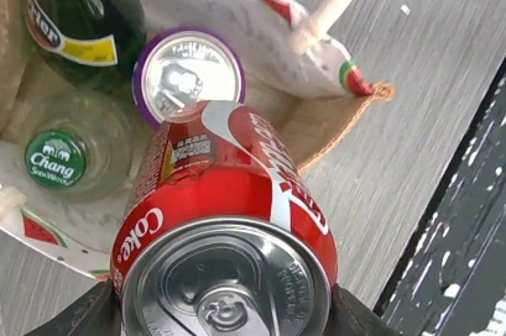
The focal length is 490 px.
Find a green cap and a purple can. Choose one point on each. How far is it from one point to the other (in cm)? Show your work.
Green cap: at (56, 157), depth ≈ 21.1 cm
Purple can: at (189, 71), depth ≈ 26.0 cm
Offset in the image plane ≈ 7.8 cm
Depth offset = 26.0 − 21.1 = 4.9 cm
Total distance = √(offset in the image plane² + depth offset²) = √(7.8² + 4.9²) = 9.2 cm
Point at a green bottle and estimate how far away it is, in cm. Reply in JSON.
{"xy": [78, 15], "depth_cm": 22.4}
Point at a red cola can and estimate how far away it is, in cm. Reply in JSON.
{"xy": [227, 225], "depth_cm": 11.9}
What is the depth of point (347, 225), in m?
0.418
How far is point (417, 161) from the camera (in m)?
0.410
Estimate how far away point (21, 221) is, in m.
0.250
